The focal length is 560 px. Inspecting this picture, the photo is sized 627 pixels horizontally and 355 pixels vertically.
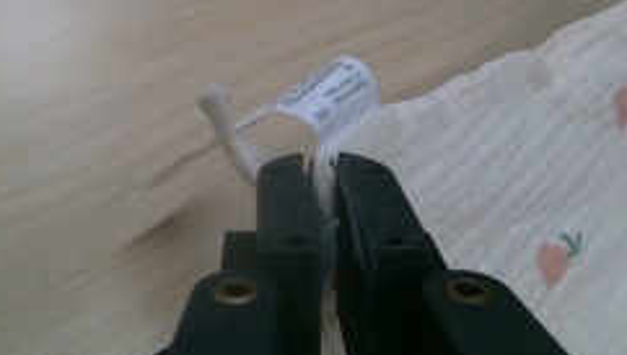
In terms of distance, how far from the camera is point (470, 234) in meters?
0.184

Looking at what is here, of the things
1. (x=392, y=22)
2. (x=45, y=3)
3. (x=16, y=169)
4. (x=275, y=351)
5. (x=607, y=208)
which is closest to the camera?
(x=275, y=351)

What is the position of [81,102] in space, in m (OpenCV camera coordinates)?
(-0.090, -0.029, 0.211)

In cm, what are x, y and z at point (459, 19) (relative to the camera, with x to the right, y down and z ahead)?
(8.2, -8.9, 32.3)

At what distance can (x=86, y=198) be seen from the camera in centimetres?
18.5

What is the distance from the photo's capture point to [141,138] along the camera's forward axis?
208mm

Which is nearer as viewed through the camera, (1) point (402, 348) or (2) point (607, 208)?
(1) point (402, 348)

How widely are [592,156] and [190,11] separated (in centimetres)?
18.3

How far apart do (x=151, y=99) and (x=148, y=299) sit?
0.088 metres

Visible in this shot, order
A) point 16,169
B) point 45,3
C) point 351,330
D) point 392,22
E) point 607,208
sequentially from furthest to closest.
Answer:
point 392,22
point 45,3
point 607,208
point 16,169
point 351,330

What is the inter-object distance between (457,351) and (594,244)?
0.552 ft

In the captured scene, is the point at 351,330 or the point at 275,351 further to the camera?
the point at 351,330

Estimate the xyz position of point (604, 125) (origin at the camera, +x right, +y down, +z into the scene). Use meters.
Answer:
(0.109, -0.020, 0.220)

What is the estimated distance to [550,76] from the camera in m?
0.208

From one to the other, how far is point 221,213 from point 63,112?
7.3cm

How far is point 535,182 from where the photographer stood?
0.198m

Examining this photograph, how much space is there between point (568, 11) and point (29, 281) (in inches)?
13.50

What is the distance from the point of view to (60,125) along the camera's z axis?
202mm

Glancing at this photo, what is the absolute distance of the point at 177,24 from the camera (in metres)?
0.256

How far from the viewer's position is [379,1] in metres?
0.314

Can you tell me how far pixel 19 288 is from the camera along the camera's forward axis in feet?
0.527

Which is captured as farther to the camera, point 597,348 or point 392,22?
point 392,22

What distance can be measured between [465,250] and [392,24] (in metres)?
0.158
